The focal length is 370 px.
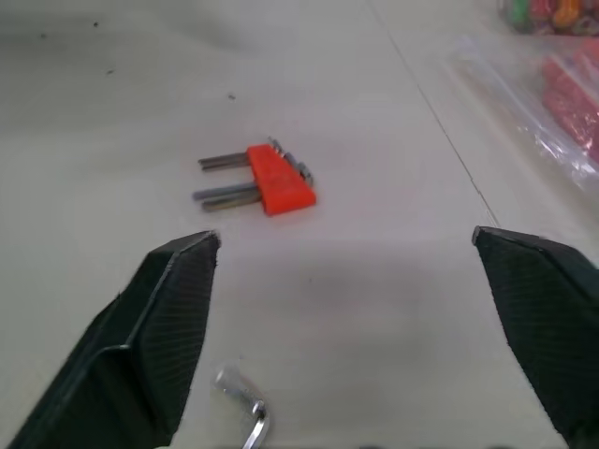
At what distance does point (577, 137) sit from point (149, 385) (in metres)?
0.35

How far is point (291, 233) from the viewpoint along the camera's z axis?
0.20 meters

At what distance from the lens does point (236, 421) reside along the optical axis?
0.457 feet

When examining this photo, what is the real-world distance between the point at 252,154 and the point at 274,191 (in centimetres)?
3.2

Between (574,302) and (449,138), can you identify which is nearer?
(574,302)

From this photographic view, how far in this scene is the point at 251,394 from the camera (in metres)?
0.14

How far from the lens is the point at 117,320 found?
61mm

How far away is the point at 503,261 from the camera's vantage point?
87 mm

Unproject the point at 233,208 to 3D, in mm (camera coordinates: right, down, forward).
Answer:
(-34, -8, 203)

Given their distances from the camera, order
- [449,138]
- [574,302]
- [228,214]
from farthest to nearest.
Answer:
[449,138], [228,214], [574,302]

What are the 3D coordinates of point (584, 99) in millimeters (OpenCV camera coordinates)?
(241, -103, 301)

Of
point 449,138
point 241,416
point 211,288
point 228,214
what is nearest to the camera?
point 211,288

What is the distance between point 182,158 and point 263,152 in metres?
0.05

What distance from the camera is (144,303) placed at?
63 mm

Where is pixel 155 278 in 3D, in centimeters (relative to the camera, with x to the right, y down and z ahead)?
(-2.6, 1.0, 6.9)

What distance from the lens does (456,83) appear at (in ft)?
1.14

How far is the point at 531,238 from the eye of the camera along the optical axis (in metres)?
0.08

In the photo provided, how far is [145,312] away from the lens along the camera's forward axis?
62 millimetres

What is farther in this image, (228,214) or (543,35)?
(543,35)

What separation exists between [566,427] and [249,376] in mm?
107

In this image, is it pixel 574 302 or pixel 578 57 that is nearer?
pixel 574 302

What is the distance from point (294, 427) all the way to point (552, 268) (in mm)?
112
